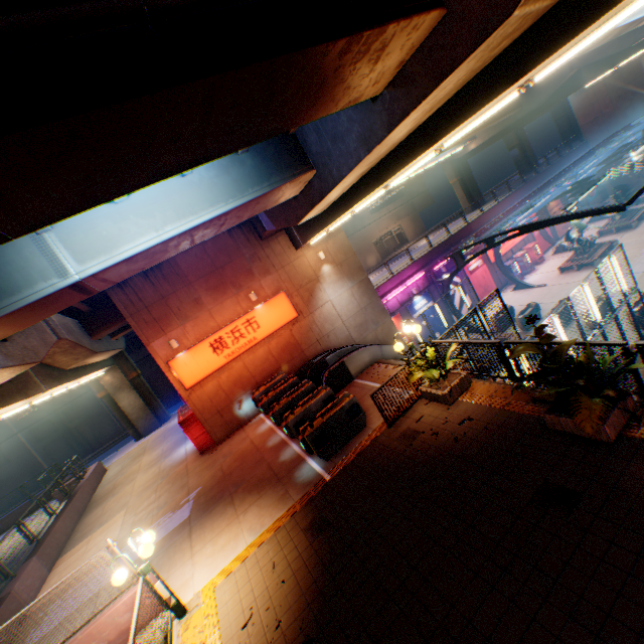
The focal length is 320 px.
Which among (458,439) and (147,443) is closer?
(458,439)

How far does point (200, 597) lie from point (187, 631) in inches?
27.3

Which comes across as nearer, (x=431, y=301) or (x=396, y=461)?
(x=396, y=461)

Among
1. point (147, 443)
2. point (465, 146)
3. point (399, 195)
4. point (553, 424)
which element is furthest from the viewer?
point (399, 195)

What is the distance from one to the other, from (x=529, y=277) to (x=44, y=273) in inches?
1350

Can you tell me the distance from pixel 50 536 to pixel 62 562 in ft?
5.52

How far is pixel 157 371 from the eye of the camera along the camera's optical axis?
37000 mm

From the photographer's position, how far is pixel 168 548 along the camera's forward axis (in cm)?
996

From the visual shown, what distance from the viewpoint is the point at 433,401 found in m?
9.45

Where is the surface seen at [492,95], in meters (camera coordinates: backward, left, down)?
(-6.58, -3.48, -4.64)

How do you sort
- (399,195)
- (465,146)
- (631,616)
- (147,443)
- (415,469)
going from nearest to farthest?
(631,616) < (415,469) < (147,443) < (465,146) < (399,195)

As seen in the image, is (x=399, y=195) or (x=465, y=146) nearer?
(x=465, y=146)

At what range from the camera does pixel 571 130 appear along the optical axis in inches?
2080

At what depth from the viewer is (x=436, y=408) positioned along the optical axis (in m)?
9.11

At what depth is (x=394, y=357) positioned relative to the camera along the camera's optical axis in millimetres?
14945

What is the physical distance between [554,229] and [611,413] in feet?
120

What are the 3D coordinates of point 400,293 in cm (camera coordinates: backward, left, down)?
(-2586, -634, -230)

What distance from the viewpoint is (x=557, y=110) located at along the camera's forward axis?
171 ft

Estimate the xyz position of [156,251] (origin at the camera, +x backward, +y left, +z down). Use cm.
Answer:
(-877, 451, -193)

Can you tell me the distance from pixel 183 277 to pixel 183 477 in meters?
9.20

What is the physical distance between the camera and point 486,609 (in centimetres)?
446

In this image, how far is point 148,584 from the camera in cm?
745

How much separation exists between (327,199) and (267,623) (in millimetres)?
11213
